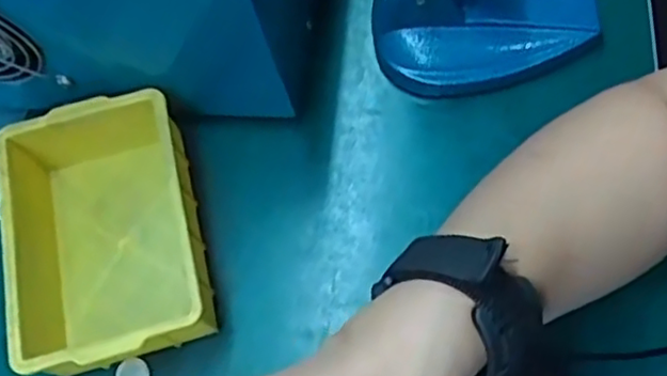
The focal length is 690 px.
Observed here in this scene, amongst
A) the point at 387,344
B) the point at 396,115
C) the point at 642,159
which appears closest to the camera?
the point at 387,344

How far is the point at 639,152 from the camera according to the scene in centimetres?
30.6

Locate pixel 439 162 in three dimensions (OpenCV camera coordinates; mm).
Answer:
(70, -16, 448)

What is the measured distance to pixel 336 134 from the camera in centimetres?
46.0

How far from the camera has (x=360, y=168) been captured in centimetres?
45.0

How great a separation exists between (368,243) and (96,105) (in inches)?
7.11

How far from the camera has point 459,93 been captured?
45.2cm

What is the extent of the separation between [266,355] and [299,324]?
0.085 feet

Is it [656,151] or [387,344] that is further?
[656,151]

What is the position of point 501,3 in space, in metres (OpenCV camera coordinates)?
(0.110, -0.120, 0.442)

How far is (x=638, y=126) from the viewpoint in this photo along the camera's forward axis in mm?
314

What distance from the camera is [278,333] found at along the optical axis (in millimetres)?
421

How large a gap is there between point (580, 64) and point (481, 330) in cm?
27.0

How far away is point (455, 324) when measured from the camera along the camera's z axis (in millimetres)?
243

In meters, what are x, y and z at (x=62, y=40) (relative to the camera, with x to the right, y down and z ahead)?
(-0.160, -0.088, 0.438)

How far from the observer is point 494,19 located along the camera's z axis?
441mm

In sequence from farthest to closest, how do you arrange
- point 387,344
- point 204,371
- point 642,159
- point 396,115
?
point 396,115 → point 204,371 → point 642,159 → point 387,344

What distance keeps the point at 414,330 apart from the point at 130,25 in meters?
0.26

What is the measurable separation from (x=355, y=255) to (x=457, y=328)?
0.614 ft

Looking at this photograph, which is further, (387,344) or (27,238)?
(27,238)

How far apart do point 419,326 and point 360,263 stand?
181mm

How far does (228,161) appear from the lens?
454 millimetres

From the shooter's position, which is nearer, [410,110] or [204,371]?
[204,371]
